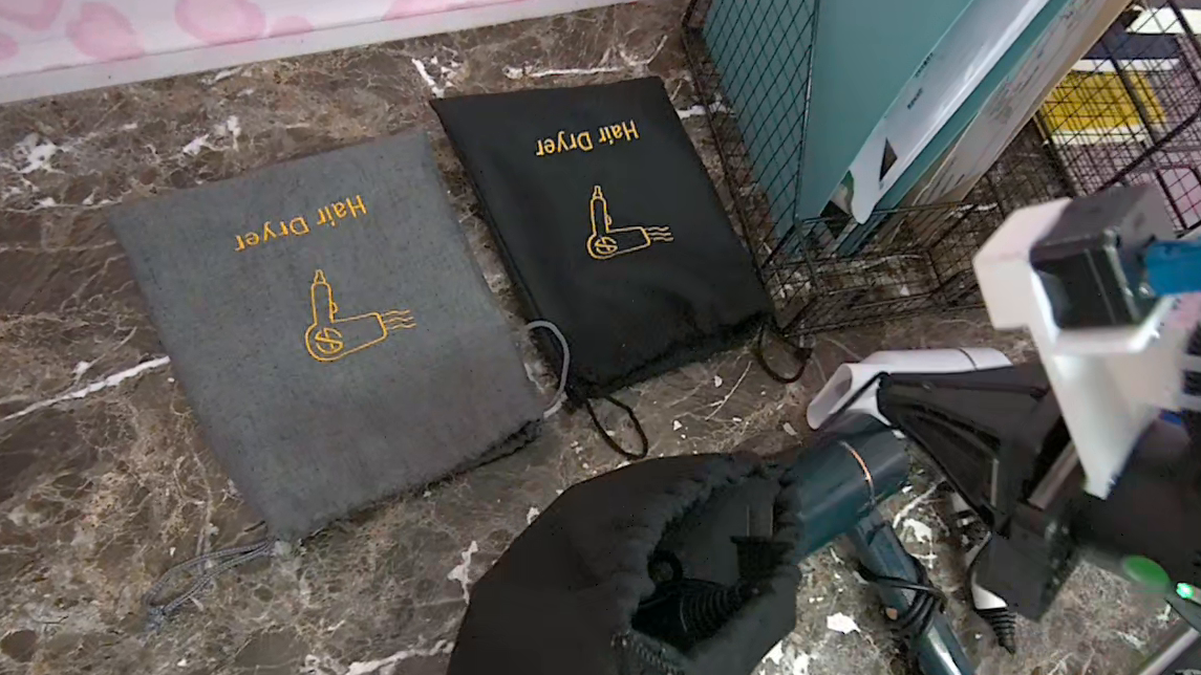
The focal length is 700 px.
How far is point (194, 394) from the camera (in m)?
0.435
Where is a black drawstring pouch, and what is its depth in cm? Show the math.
Location: (625, 253)
Opposite edges: (548, 89), (677, 366)
Size in the image = sqrt((677 - 548)^2 + (366 - 89)^2) = 306 px
Real size: about 23.4 cm
Distance = focal length * real size / size in the image = 700 * 23.4 / 306 = 53.5 cm
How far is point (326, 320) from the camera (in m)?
0.478
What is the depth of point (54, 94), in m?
0.477
